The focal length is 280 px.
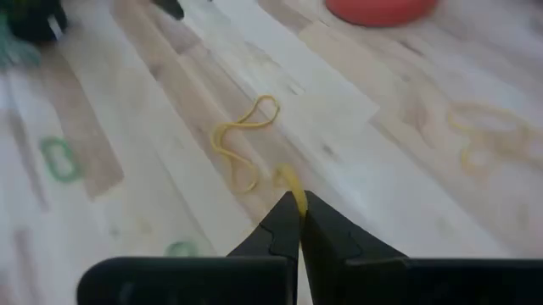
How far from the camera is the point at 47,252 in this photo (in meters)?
0.284

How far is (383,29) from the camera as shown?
329 millimetres

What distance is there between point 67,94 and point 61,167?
113 millimetres

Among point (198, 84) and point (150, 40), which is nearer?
point (198, 84)

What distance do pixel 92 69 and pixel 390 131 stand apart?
40.2 cm

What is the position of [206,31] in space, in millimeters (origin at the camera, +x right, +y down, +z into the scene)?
(-91, -169, 379)

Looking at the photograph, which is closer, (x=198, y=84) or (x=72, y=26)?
(x=198, y=84)

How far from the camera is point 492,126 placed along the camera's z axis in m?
0.261

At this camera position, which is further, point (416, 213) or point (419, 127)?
point (419, 127)

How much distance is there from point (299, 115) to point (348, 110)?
0.051m

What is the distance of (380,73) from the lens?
1.001ft

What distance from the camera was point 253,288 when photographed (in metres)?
0.037

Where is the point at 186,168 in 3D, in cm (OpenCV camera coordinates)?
(-9.3, 1.5, 29.7)

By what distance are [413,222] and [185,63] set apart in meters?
0.320

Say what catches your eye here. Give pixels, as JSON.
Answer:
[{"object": "yellow rubber band", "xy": [291, 180]}]

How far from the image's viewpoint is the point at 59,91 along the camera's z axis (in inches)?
14.98

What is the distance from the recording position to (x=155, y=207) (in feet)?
0.935

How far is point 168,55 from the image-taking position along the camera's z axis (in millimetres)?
373
